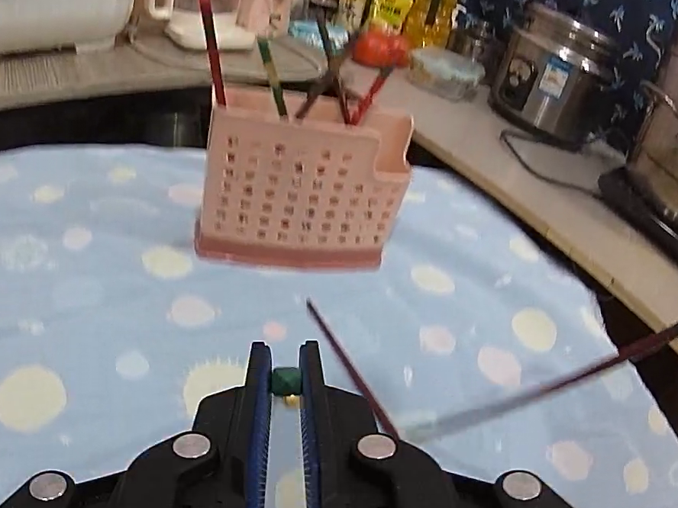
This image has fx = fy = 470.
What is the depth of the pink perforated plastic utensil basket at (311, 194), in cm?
42.0
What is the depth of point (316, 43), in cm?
97.5
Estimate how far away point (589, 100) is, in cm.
77.4
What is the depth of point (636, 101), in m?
0.86
